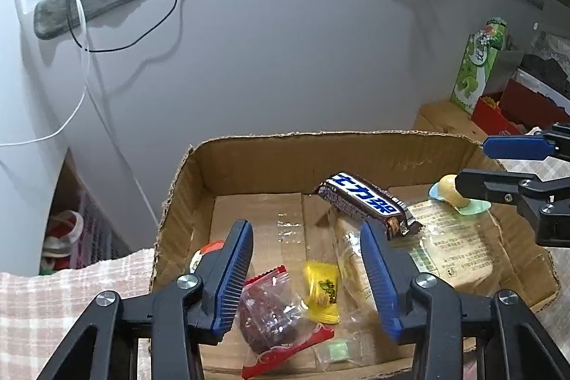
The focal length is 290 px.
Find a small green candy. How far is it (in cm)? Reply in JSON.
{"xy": [338, 351], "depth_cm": 14.8}
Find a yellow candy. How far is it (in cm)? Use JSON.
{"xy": [323, 291], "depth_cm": 18.0}
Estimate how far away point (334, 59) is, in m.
0.62
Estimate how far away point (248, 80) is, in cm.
57.9
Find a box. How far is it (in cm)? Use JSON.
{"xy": [266, 165], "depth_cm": 23.7}
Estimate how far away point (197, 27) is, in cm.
46.6
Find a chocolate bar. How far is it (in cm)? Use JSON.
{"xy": [366, 205], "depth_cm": 18.3}
